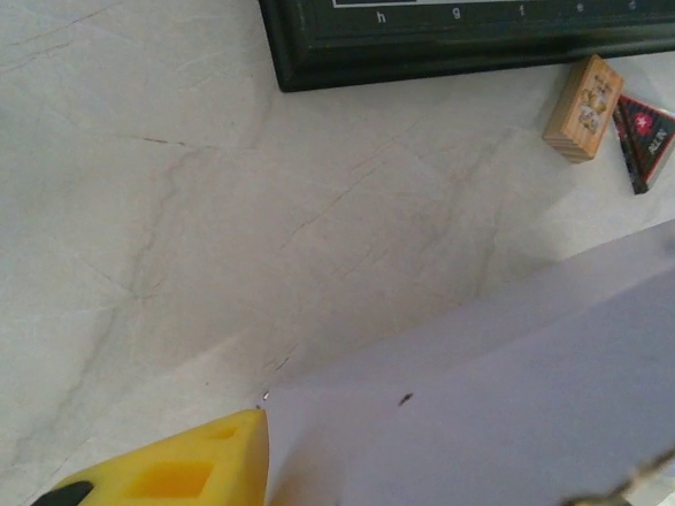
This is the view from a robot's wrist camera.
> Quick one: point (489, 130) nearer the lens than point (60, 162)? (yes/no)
no
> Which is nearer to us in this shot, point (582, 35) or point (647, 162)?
It looks like point (582, 35) is nearer.
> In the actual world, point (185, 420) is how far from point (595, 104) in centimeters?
Just about 28.5 cm.
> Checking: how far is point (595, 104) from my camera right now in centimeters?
It's roughly 27.4 cm from the lens.
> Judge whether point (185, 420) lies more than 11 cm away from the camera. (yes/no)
yes
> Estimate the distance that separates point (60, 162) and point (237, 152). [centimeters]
Estimated: 7.3 cm.
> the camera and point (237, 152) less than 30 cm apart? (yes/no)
yes
